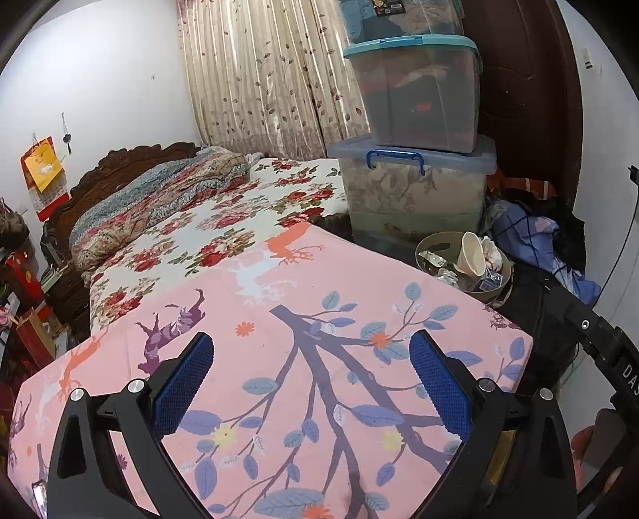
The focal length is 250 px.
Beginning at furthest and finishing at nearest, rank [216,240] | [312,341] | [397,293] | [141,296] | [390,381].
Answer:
[216,240]
[141,296]
[397,293]
[312,341]
[390,381]

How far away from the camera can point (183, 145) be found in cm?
198.4

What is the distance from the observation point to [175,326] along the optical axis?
0.400 metres

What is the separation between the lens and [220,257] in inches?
28.69

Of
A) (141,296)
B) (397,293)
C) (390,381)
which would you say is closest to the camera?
(390,381)

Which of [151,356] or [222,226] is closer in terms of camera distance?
[151,356]

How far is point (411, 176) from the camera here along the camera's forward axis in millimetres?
542

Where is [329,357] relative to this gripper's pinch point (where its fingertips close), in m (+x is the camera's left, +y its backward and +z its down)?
(-0.021, -0.171, 0.080)

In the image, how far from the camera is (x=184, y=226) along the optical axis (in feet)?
3.581

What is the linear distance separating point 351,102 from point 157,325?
133.5cm

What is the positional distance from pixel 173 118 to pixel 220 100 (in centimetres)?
62.0

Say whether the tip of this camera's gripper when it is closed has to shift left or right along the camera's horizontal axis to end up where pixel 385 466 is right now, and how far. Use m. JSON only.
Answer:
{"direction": "right", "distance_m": 0.072}

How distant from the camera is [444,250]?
533mm

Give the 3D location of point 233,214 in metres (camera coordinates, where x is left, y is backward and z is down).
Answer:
(0.361, -1.058, -0.248)

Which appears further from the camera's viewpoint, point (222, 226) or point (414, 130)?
point (222, 226)

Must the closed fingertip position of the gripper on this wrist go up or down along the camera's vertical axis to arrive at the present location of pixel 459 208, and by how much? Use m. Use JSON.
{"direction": "up", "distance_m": 0.182}

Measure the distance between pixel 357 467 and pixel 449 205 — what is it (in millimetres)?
571

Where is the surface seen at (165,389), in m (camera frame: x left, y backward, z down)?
(0.051, -0.066, 0.042)

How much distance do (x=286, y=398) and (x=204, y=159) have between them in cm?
199.6

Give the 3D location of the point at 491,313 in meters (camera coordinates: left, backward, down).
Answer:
(-0.268, -0.293, 0.068)

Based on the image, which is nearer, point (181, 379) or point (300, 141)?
point (181, 379)

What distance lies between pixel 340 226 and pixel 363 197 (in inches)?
6.50

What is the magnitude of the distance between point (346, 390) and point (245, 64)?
1984 millimetres

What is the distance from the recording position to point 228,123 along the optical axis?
173.2 centimetres

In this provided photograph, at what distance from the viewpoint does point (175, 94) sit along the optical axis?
169.5 centimetres

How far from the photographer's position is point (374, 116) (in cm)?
57.2

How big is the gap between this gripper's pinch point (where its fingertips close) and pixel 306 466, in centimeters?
17.6
